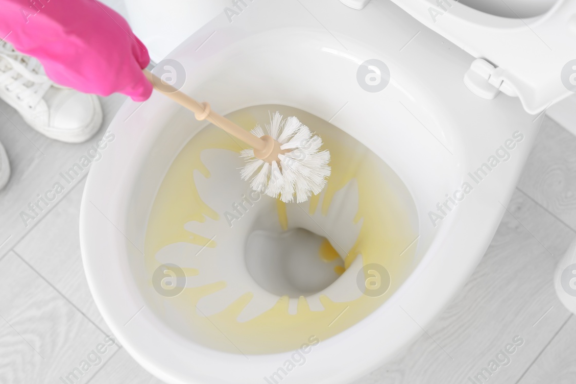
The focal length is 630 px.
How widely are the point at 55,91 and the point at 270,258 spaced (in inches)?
19.9

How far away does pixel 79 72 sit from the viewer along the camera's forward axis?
0.50m

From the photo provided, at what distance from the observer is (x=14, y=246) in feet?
3.61

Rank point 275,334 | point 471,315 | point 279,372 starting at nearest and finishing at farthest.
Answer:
point 279,372
point 275,334
point 471,315

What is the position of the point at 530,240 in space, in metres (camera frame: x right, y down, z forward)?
(0.41, 0.08, 1.07)

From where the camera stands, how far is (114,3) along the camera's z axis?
1206 millimetres

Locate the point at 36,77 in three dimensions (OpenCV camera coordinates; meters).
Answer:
(-0.45, -0.20, 1.10)

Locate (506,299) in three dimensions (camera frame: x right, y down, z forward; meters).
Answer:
(0.36, 0.18, 1.04)

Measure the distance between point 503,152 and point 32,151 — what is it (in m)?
0.84

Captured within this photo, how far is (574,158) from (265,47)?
641 millimetres

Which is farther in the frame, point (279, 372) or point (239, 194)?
point (239, 194)

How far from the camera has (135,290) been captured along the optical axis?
2.19 ft

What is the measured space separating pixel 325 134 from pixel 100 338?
527mm

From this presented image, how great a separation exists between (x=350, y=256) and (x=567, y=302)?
1.27 feet

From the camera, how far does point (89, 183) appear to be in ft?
2.22

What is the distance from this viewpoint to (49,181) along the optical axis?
1128mm

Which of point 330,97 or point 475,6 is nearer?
point 475,6

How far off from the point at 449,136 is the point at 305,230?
376 millimetres

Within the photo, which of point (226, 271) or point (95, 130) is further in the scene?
point (95, 130)

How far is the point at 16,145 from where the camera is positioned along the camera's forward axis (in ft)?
3.78

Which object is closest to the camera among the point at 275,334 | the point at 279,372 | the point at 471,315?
the point at 279,372

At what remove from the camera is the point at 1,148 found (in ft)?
3.67

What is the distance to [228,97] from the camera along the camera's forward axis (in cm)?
80
